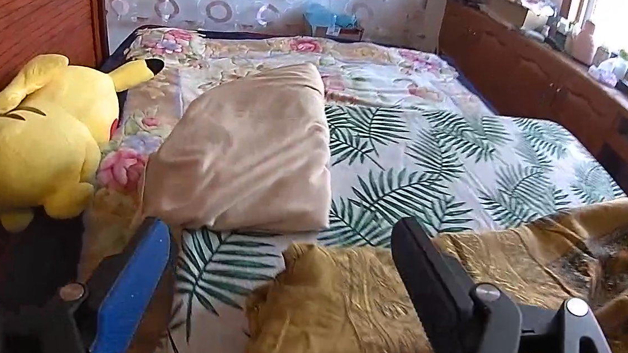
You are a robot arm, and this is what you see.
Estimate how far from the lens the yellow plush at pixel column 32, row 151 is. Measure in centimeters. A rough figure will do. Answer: 41
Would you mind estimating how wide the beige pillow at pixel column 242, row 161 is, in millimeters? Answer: 164
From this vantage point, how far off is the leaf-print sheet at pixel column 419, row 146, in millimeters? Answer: 408
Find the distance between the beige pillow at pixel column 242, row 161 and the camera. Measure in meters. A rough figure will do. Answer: 0.31
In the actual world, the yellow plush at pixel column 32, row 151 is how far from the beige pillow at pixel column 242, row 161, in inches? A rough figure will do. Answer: 13
